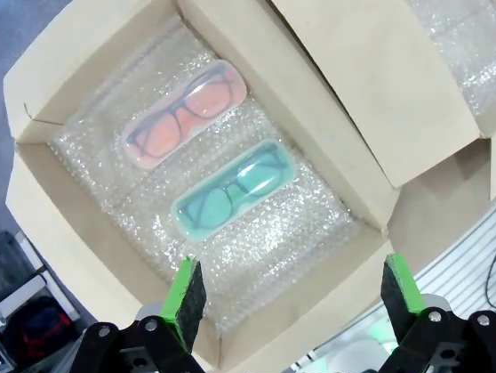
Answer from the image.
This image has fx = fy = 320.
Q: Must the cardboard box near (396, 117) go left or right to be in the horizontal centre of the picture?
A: left
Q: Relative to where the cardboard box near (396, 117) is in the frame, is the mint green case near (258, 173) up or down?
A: down
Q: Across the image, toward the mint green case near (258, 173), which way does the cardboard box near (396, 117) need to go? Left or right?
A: left
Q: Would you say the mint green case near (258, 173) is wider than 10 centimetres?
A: no
